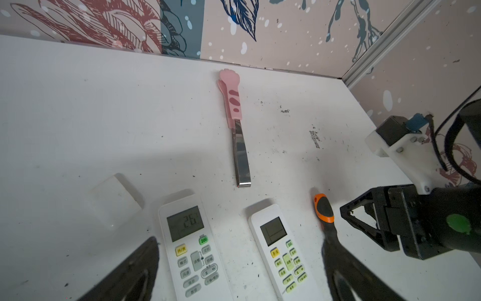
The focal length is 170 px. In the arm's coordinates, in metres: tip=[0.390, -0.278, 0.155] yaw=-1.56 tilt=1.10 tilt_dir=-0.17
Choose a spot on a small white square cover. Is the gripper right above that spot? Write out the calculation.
Small white square cover: pixel (114, 201)
Going straight down, the gripper lands at: (200, 259)
Offset right in the picture ≈ -0.103 m
Offset up in the picture ≈ 0.053 m
Picture right, in the arm's axes = (cos(yaw), sin(yaw)) = (cos(-1.56), sin(-1.56)) = (0.011, -1.000)
Picture up, in the arm's axes = (-sin(yaw), cos(yaw)) = (1.000, 0.011)
Move = offset right × picture right + offset up × picture up = -0.103 × (0.011, -1.000) + 0.053 × (1.000, 0.011) = (0.052, 0.104) m
New position = tip + move = (0.390, -0.278) + (0.052, 0.104) = (0.442, -0.174) m
Length of the move = √(0.052² + 0.104²) = 0.116 m
Lined up (within 0.02 m)? 0.116 ≥ 0.02, so no
